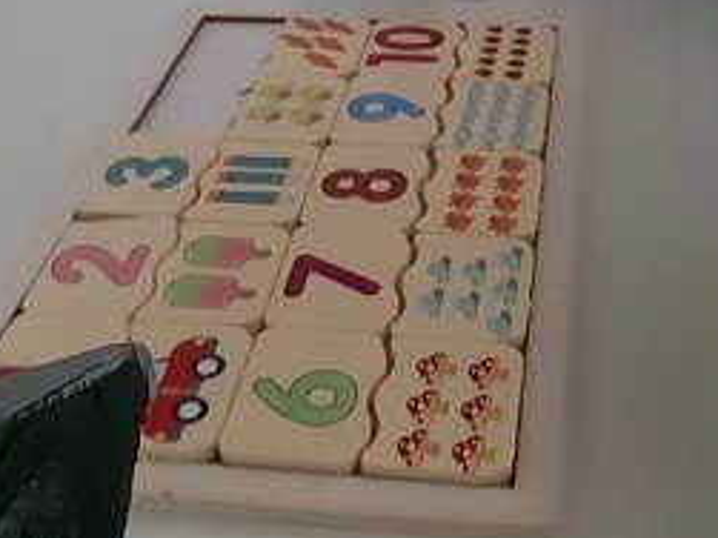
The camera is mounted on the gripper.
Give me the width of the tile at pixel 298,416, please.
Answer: 25 millimeters.
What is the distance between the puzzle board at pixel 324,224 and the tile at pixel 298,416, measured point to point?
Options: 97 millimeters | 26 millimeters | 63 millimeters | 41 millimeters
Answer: 63 millimeters
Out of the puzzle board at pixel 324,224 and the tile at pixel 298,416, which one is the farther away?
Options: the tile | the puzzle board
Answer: the puzzle board
